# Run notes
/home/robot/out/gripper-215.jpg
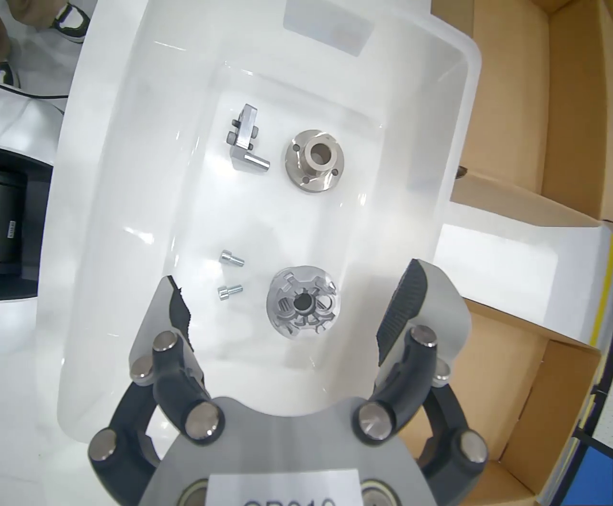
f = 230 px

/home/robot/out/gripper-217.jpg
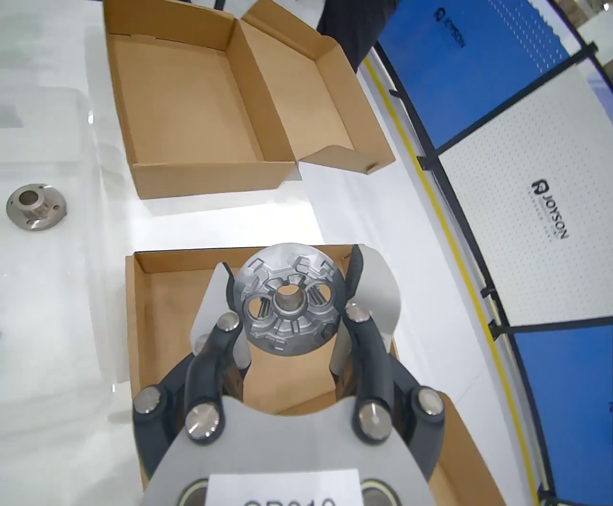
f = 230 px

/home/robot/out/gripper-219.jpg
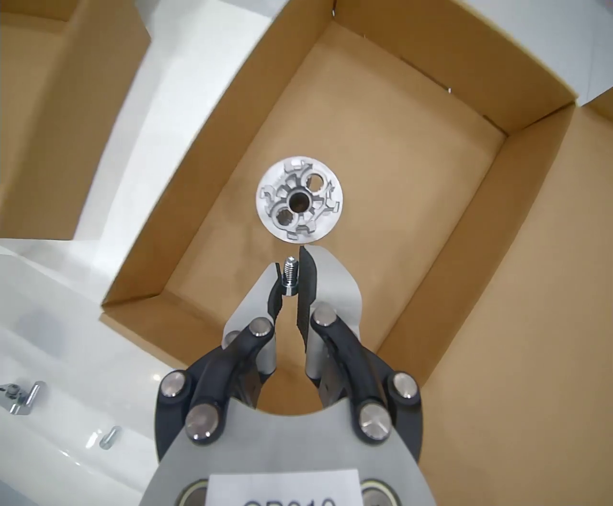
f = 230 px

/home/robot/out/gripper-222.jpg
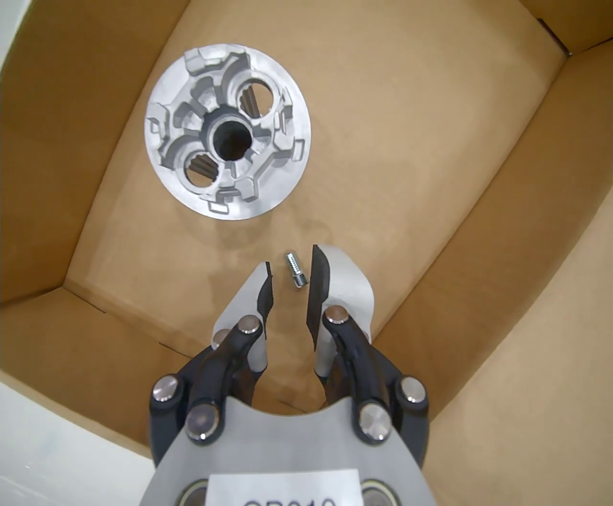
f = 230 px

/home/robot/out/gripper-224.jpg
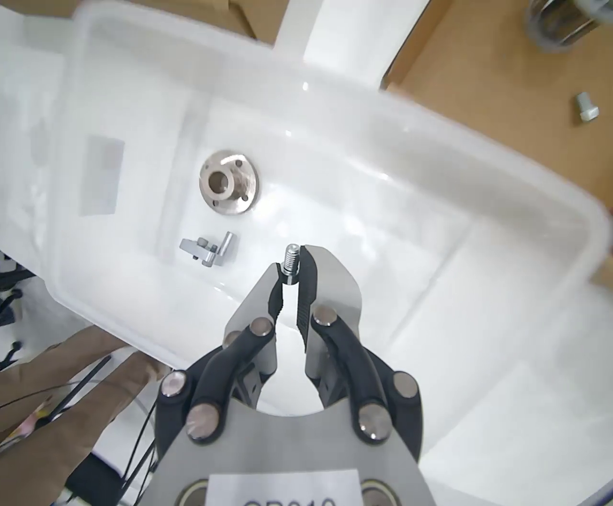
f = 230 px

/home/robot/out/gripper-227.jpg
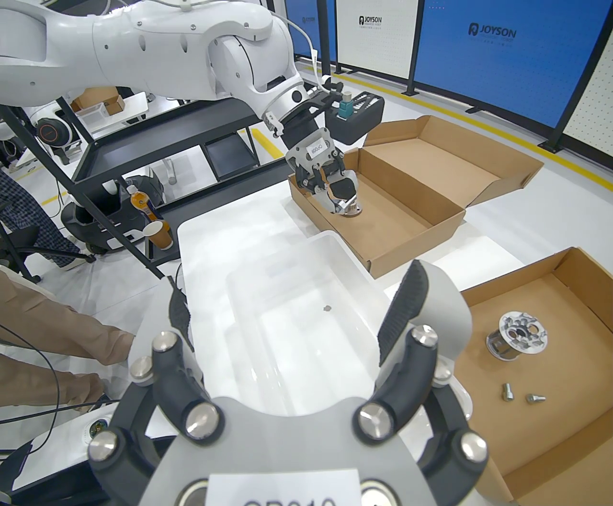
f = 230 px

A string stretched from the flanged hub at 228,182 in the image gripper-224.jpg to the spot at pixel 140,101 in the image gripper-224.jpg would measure 12.9 centimeters.
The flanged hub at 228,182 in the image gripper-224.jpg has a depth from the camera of 20.0 centimeters.
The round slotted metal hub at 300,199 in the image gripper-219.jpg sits 15.5 centimeters from the camera.
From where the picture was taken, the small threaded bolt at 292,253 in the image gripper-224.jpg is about 11.7 centimeters away.
